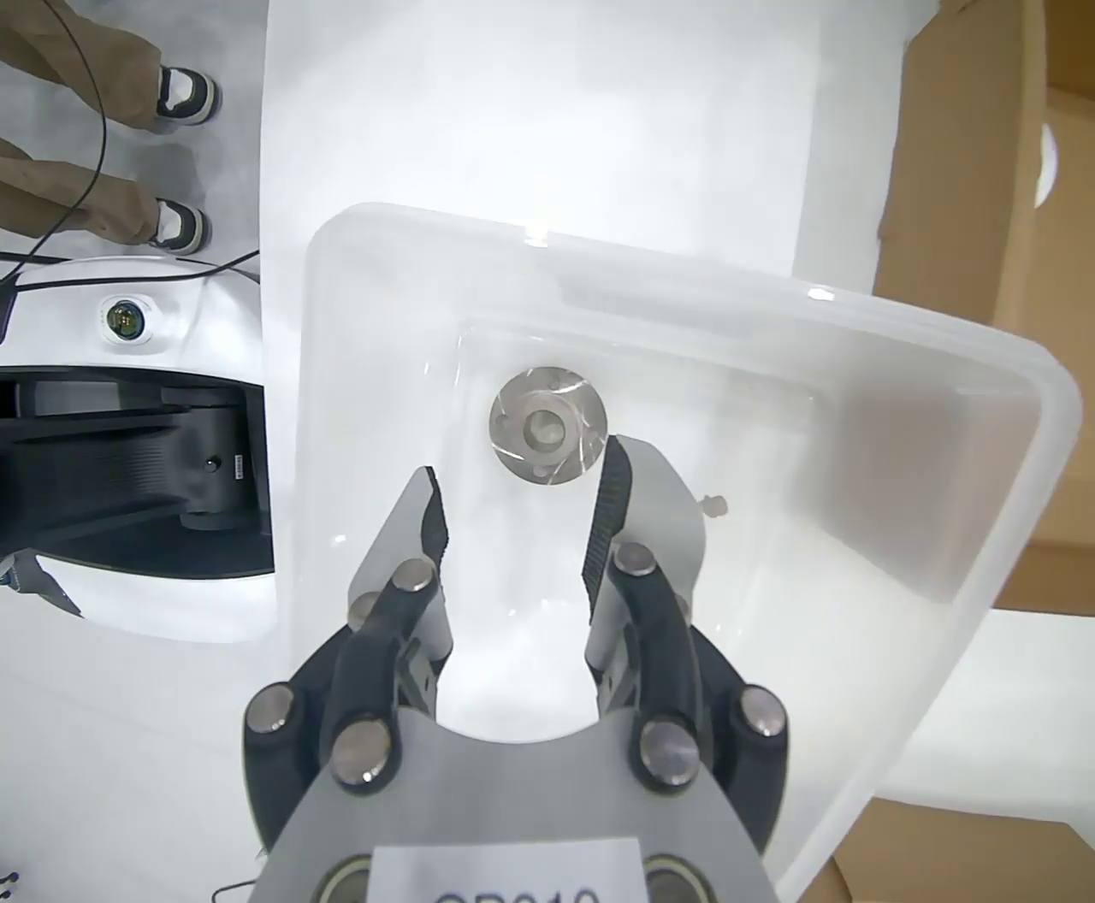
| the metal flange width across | 57 millimeters |
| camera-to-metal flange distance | 195 millimeters |
